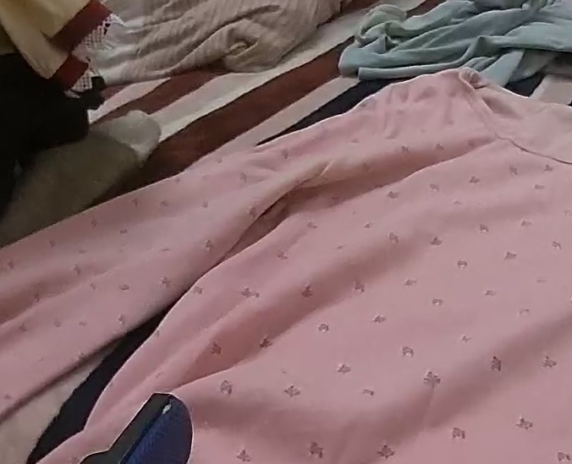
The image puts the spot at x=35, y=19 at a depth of 30.3 cm.
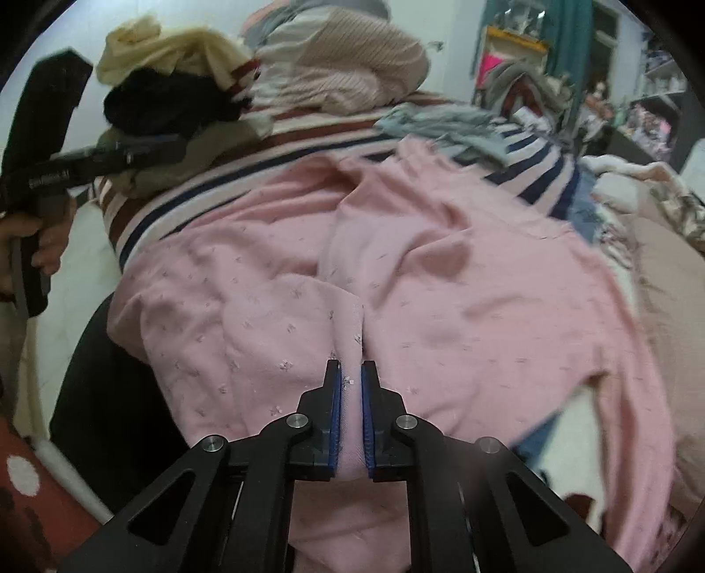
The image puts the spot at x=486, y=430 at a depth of 12.2 cm.
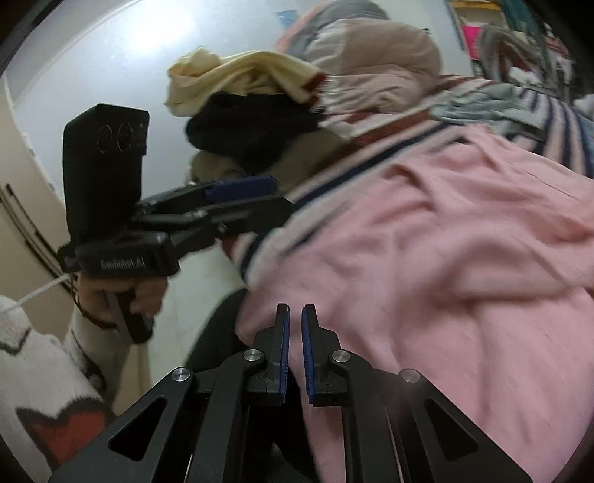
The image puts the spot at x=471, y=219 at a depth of 15.6 cm.
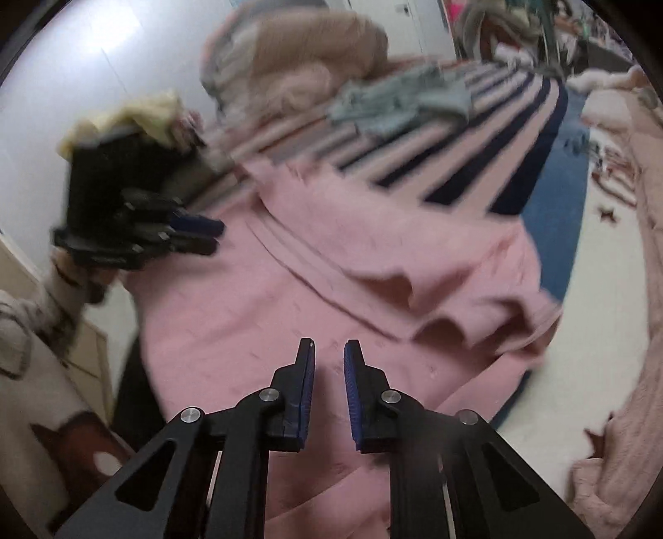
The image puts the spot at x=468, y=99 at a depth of 31.3 cm.
